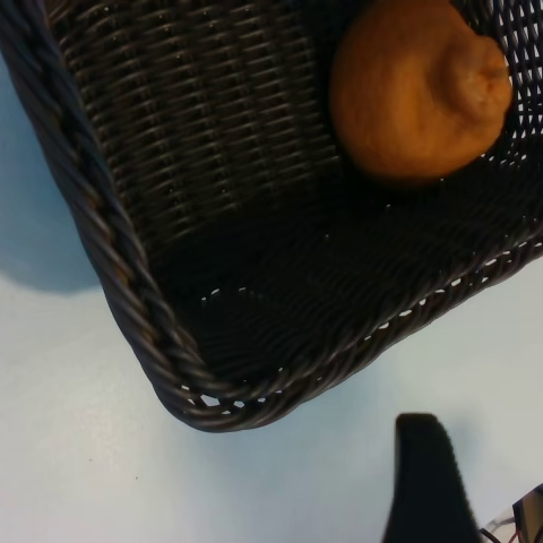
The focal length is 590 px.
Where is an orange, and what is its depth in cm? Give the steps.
Position in the image: (415, 92)
Opposite edges: (329, 91), (511, 91)
Size in pixels = 511 - 329 = 182 px
Real size ~ 9.4 cm
Distance from the camera = focal length * real size / size in pixels = 590 * 9.4 / 182 = 30.5 cm
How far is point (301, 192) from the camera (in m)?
0.327
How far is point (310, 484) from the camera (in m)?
0.363
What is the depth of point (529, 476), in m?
0.459
